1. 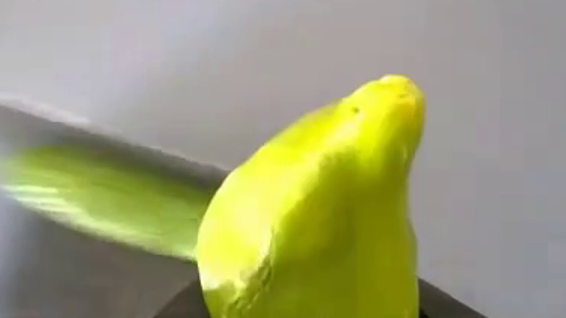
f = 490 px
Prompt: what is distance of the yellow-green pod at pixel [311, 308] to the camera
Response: About 6.9cm

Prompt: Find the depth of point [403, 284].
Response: About 7.2cm

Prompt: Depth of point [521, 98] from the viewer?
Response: About 27.0cm

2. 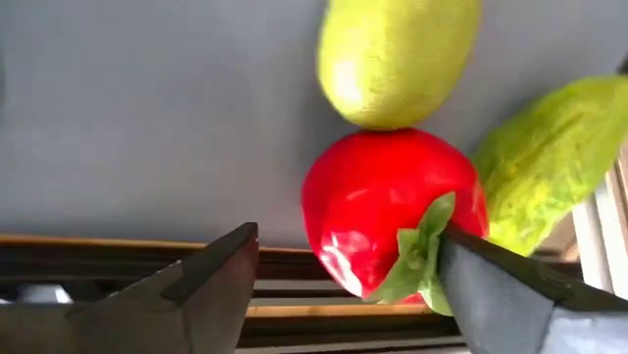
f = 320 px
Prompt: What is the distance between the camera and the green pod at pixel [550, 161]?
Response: About 13.0cm

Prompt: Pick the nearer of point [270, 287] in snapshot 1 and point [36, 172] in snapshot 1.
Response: Point [270, 287] in snapshot 1

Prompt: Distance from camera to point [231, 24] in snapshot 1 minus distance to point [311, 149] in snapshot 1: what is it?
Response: About 22.7cm

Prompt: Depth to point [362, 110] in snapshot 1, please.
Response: About 7.2cm

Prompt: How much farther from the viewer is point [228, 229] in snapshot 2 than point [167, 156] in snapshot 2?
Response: About 2.5cm

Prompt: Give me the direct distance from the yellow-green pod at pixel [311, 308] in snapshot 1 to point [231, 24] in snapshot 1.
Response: About 25.3cm

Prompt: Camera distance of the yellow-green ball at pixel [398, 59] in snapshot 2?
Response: About 9.1cm

